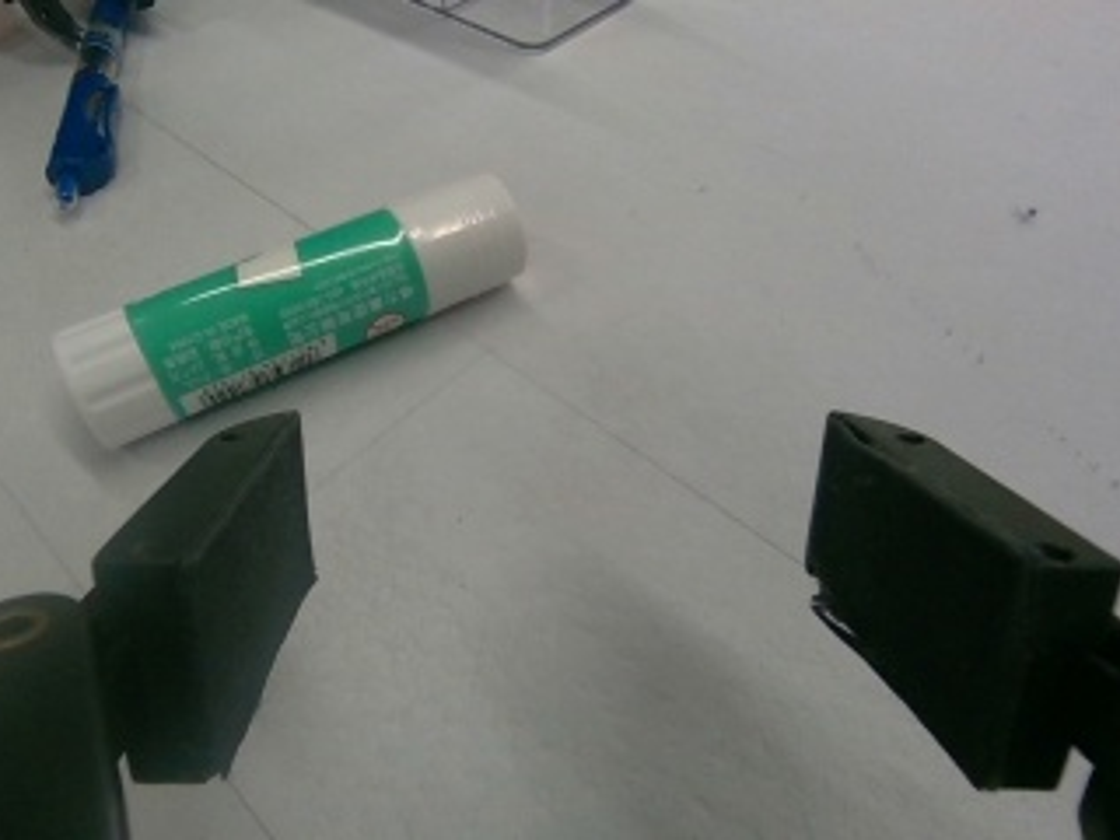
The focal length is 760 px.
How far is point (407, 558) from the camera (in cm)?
14.0
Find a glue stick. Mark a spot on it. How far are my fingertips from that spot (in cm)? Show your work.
Where the fingertips would meet: pixel (552, 463), depth ≈ 11.2 cm
Glue stick: pixel (285, 306), depth ≈ 15.0 cm
Forward = object depth − fingertip depth = 15.0 − 11.2 = 3.8 cm
Right of the fingertips ≈ -5.0 cm
Down from the fingertips ≈ -2.9 cm
Straight-line distance = √(forward² + right² + down²) = √(3.8² + (-5.0)² + (-2.9)²) = 6.9 cm
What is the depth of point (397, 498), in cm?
14.8
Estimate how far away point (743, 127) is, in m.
0.222
